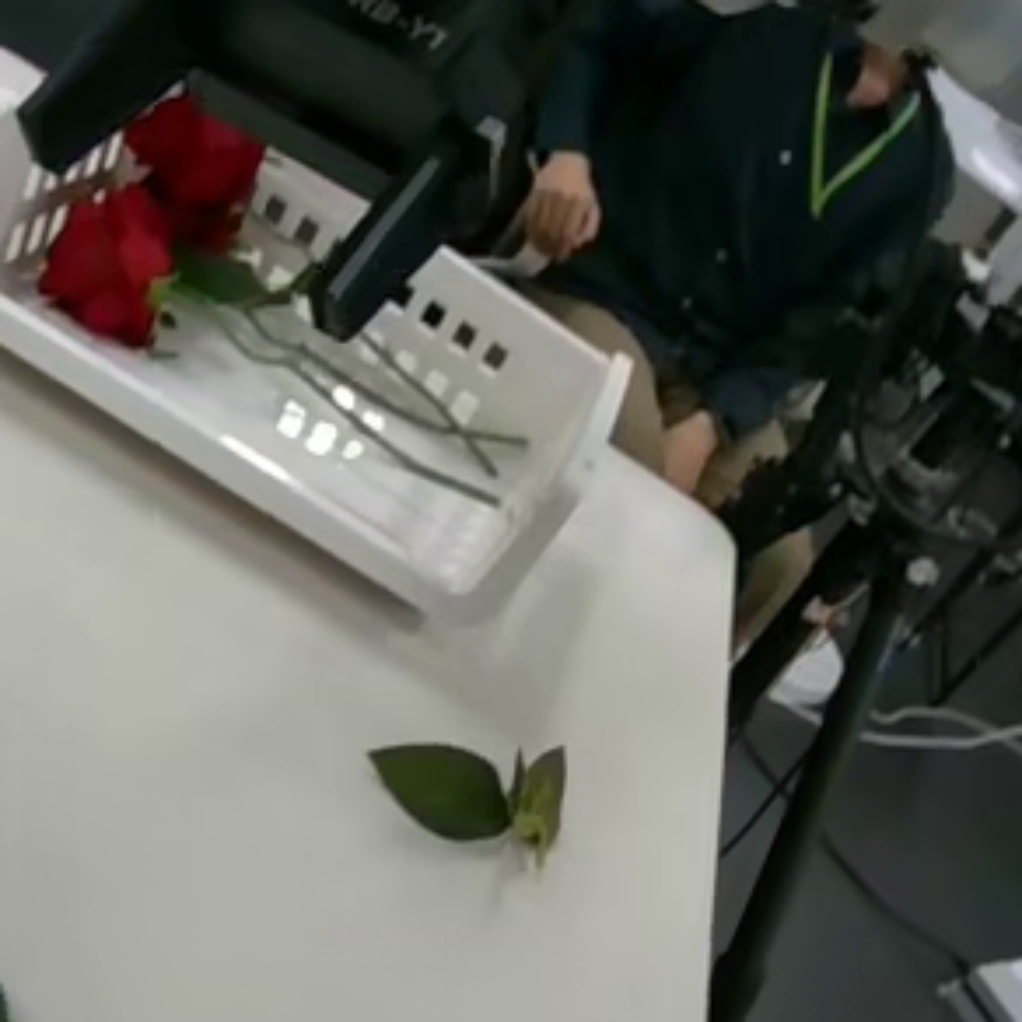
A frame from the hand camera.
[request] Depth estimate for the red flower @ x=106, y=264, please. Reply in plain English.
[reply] The red flower @ x=106, y=264 lies at roughly 76 cm from the camera.
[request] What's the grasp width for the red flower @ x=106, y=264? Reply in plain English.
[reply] In reality, the red flower @ x=106, y=264 is 6 cm wide.
